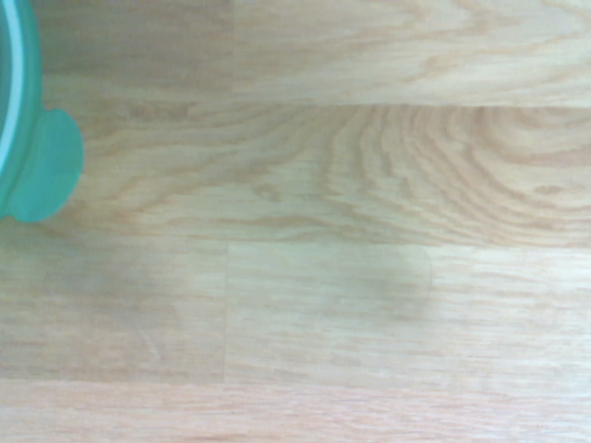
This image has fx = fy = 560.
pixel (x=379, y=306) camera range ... 19.8 centimetres
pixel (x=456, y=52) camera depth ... 20.0 centimetres
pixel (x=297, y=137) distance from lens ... 20.0 centimetres
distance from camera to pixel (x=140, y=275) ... 20.0 centimetres
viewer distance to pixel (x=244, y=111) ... 20.1 centimetres
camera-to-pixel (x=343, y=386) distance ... 19.7 centimetres
